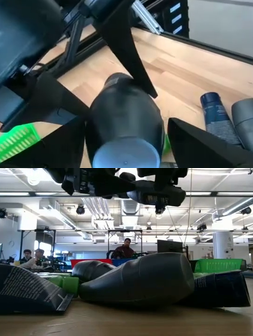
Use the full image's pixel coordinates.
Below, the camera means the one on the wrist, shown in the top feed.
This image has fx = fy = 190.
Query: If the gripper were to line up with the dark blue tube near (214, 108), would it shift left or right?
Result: Right, that's it.
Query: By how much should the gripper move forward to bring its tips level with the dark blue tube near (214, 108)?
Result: Something like 0.170 m.
